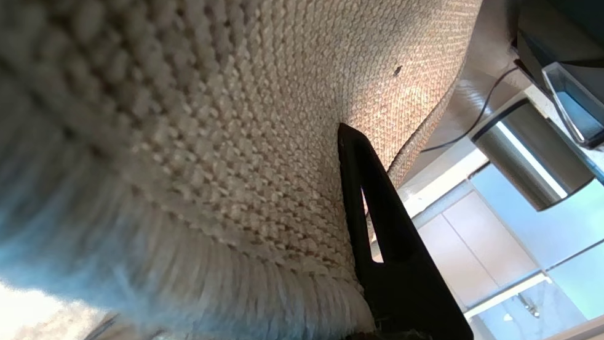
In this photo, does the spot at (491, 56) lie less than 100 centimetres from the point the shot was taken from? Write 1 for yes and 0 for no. 1
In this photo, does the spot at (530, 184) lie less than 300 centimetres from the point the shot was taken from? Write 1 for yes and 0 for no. 1
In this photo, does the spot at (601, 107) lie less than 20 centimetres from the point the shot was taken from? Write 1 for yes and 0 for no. 0
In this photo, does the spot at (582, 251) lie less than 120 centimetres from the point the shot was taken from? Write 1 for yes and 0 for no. 0
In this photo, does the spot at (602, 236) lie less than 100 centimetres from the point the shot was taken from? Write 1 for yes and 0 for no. 0
